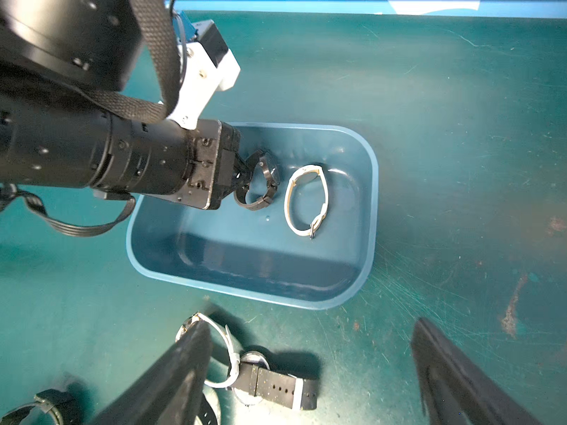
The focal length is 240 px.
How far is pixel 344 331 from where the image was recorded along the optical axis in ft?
0.774

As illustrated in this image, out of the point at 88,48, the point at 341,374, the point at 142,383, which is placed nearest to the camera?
the point at 142,383

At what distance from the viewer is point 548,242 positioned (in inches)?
8.46

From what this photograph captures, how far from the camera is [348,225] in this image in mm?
268

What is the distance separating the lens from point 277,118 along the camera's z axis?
1.144 feet

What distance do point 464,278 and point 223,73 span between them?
0.286m

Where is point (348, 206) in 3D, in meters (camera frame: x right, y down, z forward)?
(0.078, -0.007, 0.274)

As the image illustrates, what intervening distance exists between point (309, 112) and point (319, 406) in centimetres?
32.4

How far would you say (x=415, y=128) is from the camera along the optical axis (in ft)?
0.956

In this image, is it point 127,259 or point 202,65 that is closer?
point 202,65

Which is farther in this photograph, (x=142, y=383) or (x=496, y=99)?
(x=496, y=99)

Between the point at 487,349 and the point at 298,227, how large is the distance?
0.682ft

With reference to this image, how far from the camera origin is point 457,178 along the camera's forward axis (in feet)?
0.845

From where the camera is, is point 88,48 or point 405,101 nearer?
point 88,48

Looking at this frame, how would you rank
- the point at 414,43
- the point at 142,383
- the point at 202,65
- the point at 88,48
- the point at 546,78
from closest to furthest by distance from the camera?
1. the point at 142,383
2. the point at 88,48
3. the point at 202,65
4. the point at 546,78
5. the point at 414,43

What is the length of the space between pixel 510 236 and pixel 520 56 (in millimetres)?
247

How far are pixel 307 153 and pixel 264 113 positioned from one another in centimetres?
12.0

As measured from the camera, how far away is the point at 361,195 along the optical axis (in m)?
0.271

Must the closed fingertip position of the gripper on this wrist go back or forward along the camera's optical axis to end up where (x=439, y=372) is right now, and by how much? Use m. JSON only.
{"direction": "back", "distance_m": 0.021}

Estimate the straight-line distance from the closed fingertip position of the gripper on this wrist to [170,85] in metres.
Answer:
0.127

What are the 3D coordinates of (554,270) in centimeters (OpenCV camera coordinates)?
(25.9, 5.2, 20.6)

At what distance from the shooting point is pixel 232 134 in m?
0.196

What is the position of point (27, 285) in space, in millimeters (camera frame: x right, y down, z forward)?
(-337, 91, 351)

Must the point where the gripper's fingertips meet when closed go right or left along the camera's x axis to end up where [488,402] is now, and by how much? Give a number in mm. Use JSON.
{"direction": "right", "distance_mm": 42}

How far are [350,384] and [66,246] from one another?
401 millimetres

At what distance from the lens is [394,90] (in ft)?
1.047

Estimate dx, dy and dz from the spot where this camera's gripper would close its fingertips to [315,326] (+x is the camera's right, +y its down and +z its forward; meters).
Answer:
(0.025, 0.060, 0.148)
